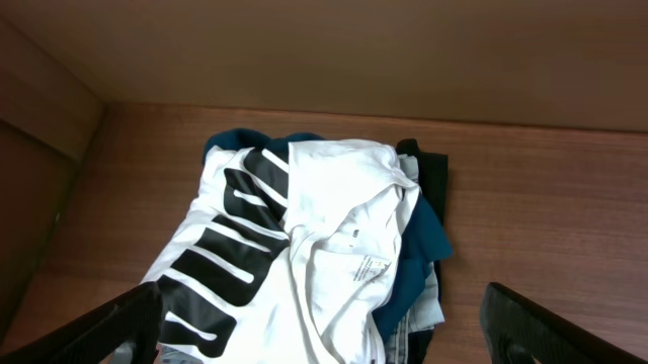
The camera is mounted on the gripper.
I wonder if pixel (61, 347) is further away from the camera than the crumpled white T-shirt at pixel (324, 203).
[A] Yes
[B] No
B
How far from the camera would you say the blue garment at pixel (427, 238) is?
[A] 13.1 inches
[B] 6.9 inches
A
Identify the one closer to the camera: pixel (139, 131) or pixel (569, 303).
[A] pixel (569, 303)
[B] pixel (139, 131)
A
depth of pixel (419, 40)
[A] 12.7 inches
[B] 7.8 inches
A
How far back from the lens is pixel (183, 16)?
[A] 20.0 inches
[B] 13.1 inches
B
